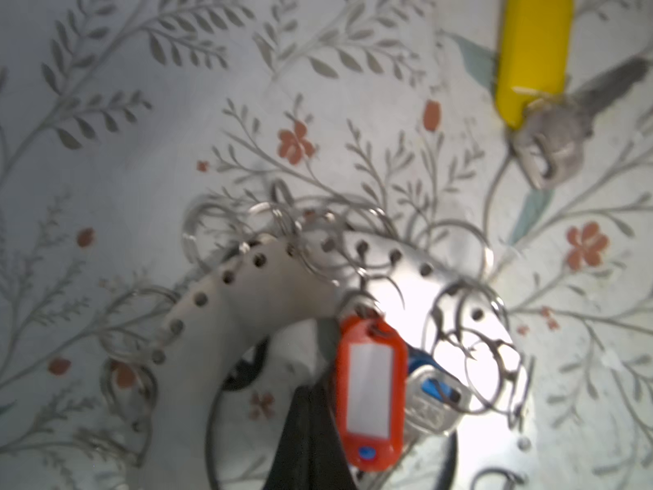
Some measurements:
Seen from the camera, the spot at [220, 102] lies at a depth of 9 cm.
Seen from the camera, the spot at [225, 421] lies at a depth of 10 cm.
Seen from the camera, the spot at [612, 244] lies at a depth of 10 cm.
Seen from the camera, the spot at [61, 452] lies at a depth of 9 cm.
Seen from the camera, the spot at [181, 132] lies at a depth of 9 cm.
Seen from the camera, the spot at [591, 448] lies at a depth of 11 cm.
